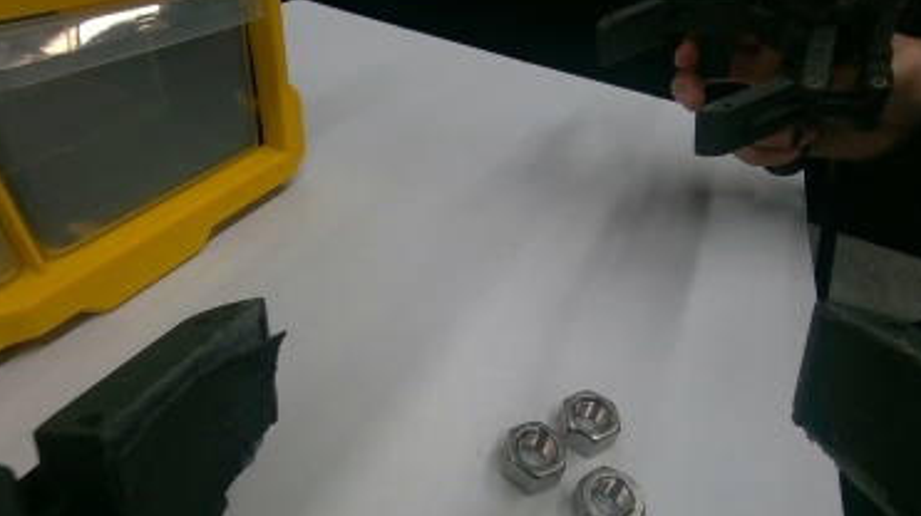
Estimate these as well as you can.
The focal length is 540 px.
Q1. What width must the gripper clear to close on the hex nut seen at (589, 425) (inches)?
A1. I'd estimate 0.9 inches.

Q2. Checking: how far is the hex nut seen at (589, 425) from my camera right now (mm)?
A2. 202 millimetres, roughly.

